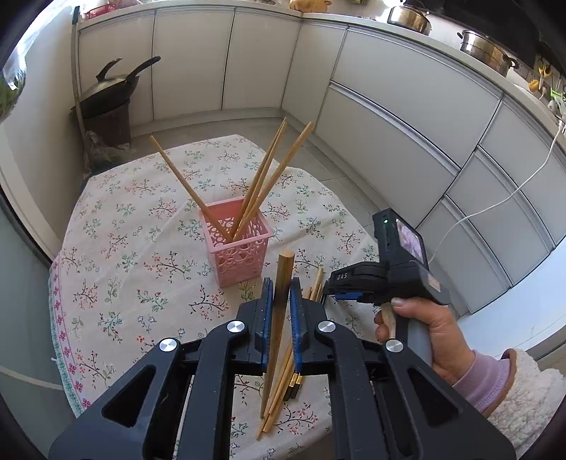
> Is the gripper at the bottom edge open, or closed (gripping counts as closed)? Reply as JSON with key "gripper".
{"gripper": "closed"}
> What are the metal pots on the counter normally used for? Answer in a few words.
Cooking food
> Give me the range from the camera to the bamboo chopstick at pixel (283,280).
Close to 109 millimetres.
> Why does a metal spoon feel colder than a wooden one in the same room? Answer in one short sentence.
Metal conducts heat away from your hand faster than wood does.
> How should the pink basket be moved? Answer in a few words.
Keep it upright, without tipping
> Find the distance between the point at (128,257) and the camera.
295 millimetres or so.
